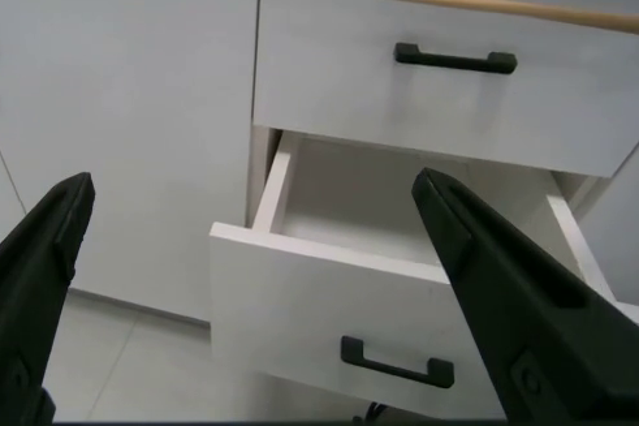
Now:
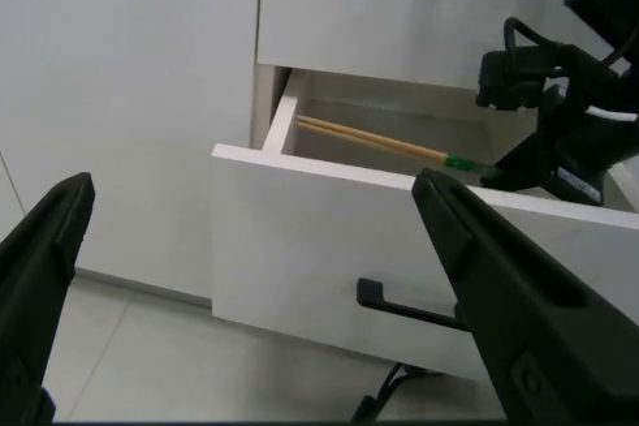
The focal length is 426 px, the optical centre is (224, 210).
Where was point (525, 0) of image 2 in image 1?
[485, 89]
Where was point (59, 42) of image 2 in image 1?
[73, 102]
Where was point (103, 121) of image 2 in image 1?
[113, 170]
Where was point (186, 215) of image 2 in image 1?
[188, 251]
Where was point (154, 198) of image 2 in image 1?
[159, 236]
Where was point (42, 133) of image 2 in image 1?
[56, 177]
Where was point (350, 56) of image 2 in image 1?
[336, 125]
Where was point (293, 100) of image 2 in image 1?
[286, 157]
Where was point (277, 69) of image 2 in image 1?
[272, 130]
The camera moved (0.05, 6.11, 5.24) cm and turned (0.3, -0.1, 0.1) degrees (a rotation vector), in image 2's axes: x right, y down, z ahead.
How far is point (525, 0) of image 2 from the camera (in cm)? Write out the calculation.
Match in image 1: (485, 89)
Lens distortion: small
Without the rotation = (485, 89) rotated by (-0.3, 0.1, -0.1) degrees = (485, 91)
Parallax in y = 91 - 0 = 91 px
Pixels from centre = 91 - 210 = -119 px
Depth = (focal length * move down - pixels from centre * move ahead) / parallax = (426 * 6.11 - (-119) * 5.24) / 91 = (2602.86 - (-623.56)) / 91 = 3226.42 / 91 = 35.5 cm
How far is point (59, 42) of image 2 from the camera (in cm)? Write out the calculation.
Match in image 1: (73, 102)
Lens distortion: small
Without the rotation = (73, 102) rotated by (-0.3, 0.1, -0.1) degrees = (74, 105)
Parallax in y = 105 - 42 = 63 px
Pixels from centre = 105 - 210 = -105 px
Depth = (focal length * move down - pixels from centre * move ahead) / parallax = (426 * 6.11 - (-105) * 5.24) / 63 = (2602.86 - (-550.2)) / 63 = 3153.06 / 63 = 50.0 cm
